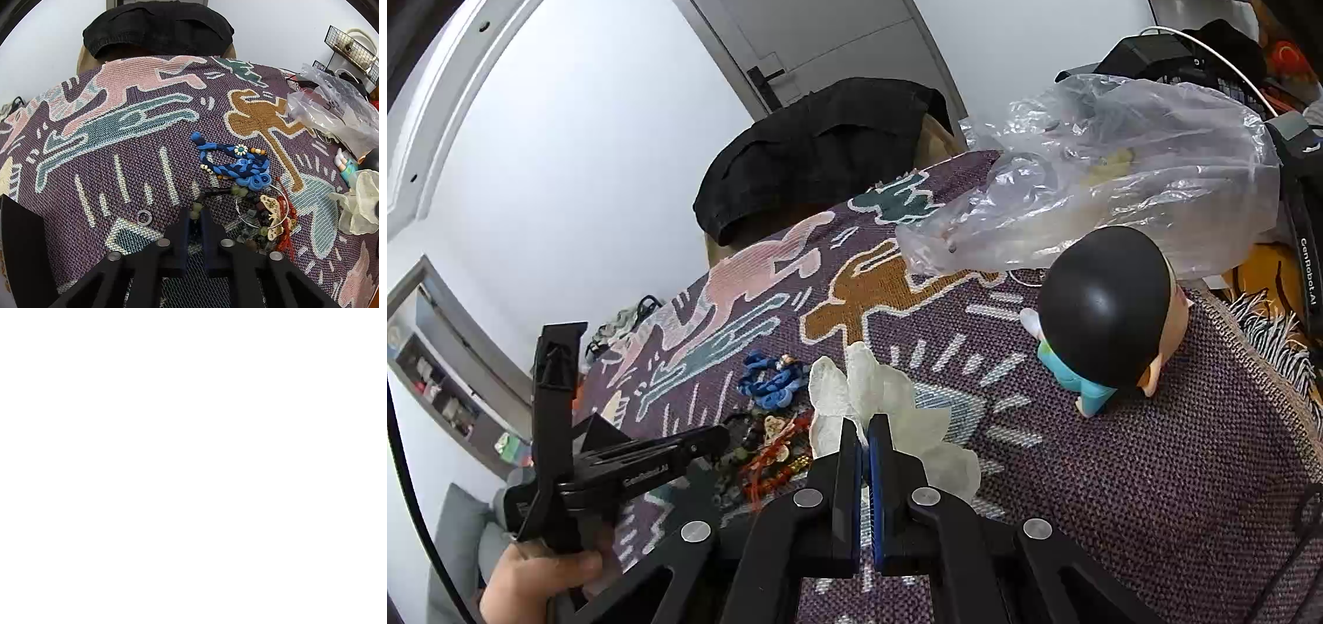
Question: I wonder if pixel column 215, row 95 is further away from the camera than the patterned cloth at column 115, row 172.
Answer: yes

Question: Depth to pixel column 60, row 164, please. Tell me briefly.
Answer: Close to 5 inches.

Question: Estimate how far from the lens pixel column 229, row 189 is. Tell me briefly.
Answer: Approximately 6 inches.

Question: Give me the range from the camera to pixel column 96, row 115. Tell me briefly.
Answer: 7 inches from the camera.

